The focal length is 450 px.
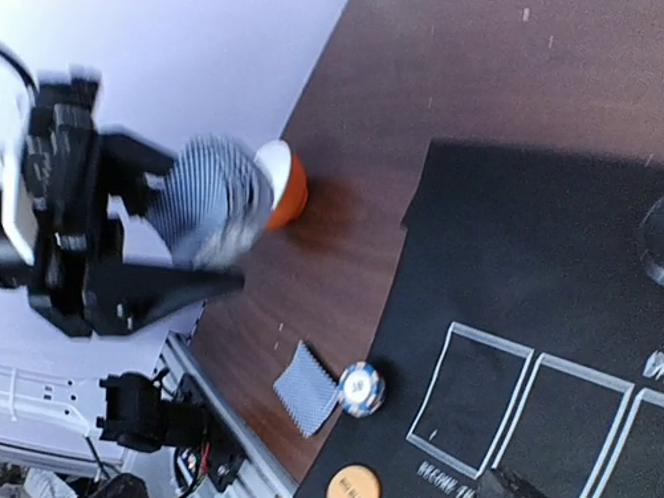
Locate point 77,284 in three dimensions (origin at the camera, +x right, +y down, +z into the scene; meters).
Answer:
(-0.123, 0.017, 0.193)

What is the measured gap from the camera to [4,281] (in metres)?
0.202

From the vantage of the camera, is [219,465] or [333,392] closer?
[333,392]

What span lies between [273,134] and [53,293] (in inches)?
23.15

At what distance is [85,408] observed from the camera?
0.415m

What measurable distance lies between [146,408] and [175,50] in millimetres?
502

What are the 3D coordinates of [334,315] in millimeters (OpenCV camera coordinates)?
(3, 67, 448)

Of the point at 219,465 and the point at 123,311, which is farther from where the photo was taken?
the point at 219,465

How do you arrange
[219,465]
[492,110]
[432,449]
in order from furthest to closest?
[219,465] > [492,110] > [432,449]

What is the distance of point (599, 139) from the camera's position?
30.0 centimetres

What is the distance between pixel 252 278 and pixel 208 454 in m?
0.237

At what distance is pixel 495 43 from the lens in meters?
0.409

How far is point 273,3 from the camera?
2.182 ft

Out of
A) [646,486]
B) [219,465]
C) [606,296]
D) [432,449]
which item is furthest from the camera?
[219,465]

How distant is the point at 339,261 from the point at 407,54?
0.264 m

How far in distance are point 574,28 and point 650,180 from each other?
0.176 m

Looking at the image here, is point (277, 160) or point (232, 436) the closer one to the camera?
point (232, 436)

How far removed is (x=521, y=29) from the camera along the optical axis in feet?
1.272

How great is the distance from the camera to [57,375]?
62.4cm

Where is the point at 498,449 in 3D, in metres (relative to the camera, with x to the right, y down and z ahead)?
(0.118, 0.139, 0.279)

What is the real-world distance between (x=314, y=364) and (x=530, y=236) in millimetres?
244

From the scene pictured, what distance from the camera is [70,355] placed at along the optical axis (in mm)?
632

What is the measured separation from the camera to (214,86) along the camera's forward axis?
0.652 meters
